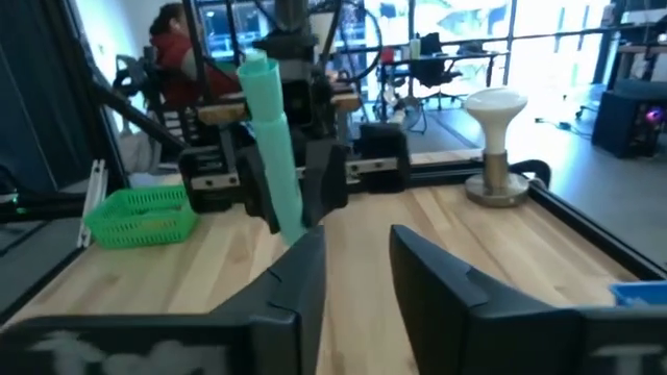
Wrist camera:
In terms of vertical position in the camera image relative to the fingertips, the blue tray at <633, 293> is further down.
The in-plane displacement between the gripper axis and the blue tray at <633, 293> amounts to 23.9 centimetres right and 12.7 centimetres down.
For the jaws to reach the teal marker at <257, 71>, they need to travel 4.2 centimetres left, 5.0 centimetres up and 5.7 centimetres forward.
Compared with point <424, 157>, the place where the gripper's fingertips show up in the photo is lower.
